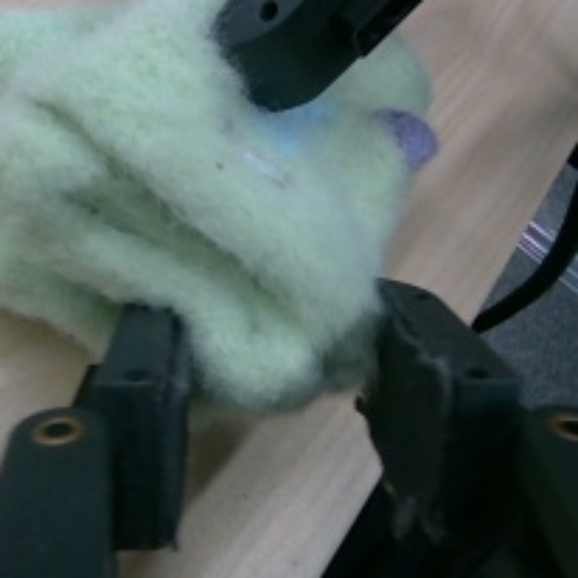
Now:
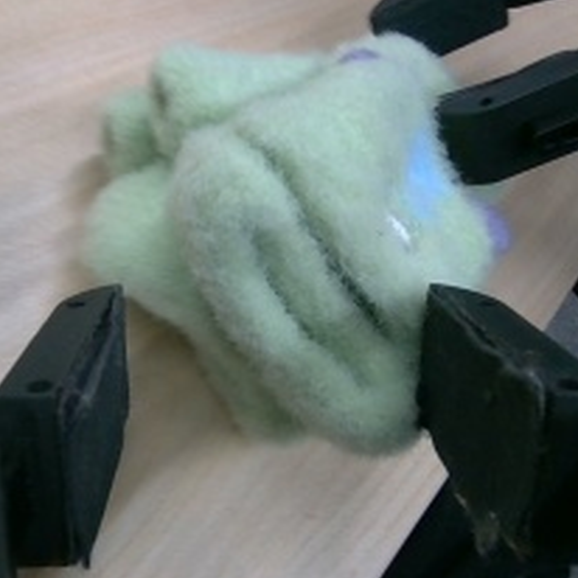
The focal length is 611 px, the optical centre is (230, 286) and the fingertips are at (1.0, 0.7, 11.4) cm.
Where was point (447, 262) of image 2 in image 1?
[333, 188]
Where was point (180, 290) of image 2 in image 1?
[29, 281]
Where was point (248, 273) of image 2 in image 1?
[85, 234]
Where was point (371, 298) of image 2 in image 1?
[219, 244]
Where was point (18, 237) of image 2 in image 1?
out of view
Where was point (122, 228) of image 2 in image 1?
out of view
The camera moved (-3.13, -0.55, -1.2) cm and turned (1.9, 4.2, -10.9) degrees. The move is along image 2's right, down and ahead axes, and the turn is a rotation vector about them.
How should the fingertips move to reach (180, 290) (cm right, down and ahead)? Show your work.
In image 1: (29, 281)
Lens distortion: small
Without the rotation = (29, 281) rotated by (-1.9, -4.2, 10.9) degrees = (-19, 258)
Parallax in x = -19 - 180 = -199 px
Pixels from centre = -19 - 230 = -249 px
Depth = (focal length * move right - pixels from centre * move ahead) / parallax = (611 * (-3.13) - (-249) * (-1.2)) / (-199) = (-1912.43 - 298.8) / (-199) = -2211.23 / (-199) = 11.1 cm
Right of the camera = (x - centre x) * depth / focal length = (180 - 230) * 11.1 / 611 = -0.9 cm
Down from the camera = (y - centre y) * depth / focal length = (290 - 286) * 11.1 / 611 = 0.1 cm
From the fingertips = (right, down, depth) - fingertips = (-0.9, 0.1, 11.1) - (1.0, 0.7, 11.4) = (-1.9, -0.6, -0.3) cm
Between the fingers? yes
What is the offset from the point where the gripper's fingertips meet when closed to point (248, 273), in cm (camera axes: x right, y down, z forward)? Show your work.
In image 1: (85, 234)
Lens distortion: small
Without the rotation = (85, 234) rotated by (-1.9, -4.2, 10.9) degrees = (48, 222)
Parallax in x = 48 - 248 = -200 px
Pixels from centre = 48 - 230 = -182 px
Depth = (focal length * move right - pixels from centre * move ahead) / parallax = (611 * (-3.13) - (-182) * (-1.2)) / (-200) = (-1912.43 - 218.4) / (-200) = -2130.83 / (-200) = 10.7 cm
Right of the camera = (x - centre x) * depth / focal length = (248 - 230) * 10.7 / 611 = 0.3 cm
Down from the camera = (y - centre y) * depth / focal length = (273 - 286) * 10.7 / 611 = -0.2 cm
From the fingertips = (right, down, depth) - fingertips = (0.3, -0.2, 10.7) - (1.0, 0.7, 11.4) = (-0.7, -0.9, -0.7) cm
Between the fingers? maybe
